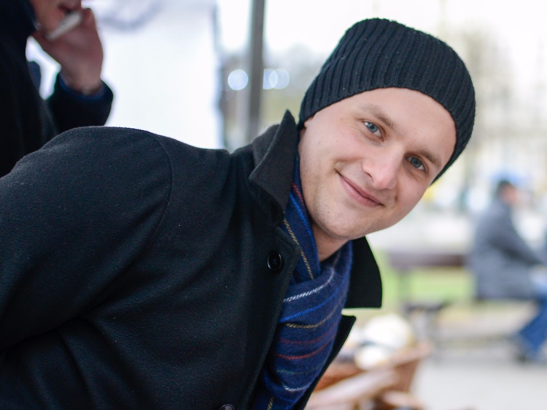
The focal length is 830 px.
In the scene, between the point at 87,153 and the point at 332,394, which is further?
the point at 332,394

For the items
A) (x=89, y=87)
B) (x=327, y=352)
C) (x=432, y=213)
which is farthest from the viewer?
(x=432, y=213)

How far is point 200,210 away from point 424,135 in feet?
1.36

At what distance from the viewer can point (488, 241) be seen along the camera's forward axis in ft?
24.6

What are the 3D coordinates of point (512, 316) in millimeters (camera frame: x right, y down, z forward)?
(3043, 1411, 10262)

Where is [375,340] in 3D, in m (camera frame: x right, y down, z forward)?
(0.56, 0.74, 4.50)

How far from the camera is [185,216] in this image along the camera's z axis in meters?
1.34

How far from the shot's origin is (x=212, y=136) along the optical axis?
3.76 meters

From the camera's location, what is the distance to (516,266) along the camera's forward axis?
7.43 meters

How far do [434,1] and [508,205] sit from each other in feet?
56.1

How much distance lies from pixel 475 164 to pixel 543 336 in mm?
21253

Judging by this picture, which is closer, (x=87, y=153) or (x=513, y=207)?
(x=87, y=153)

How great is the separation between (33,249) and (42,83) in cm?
174

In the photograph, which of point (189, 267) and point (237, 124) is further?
point (237, 124)

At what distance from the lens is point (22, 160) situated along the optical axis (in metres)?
1.33

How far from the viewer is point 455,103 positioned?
149 cm

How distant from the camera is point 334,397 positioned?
3.67 metres

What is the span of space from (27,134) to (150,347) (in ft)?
2.68

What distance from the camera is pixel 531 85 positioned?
110 ft

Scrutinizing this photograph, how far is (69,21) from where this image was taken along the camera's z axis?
7.13ft

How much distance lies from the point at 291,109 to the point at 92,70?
793 mm

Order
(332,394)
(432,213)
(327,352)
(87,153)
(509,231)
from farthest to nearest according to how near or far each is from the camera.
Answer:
1. (432,213)
2. (509,231)
3. (332,394)
4. (327,352)
5. (87,153)

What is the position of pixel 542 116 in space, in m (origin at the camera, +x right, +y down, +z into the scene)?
(11.29, -3.72, 34.19)
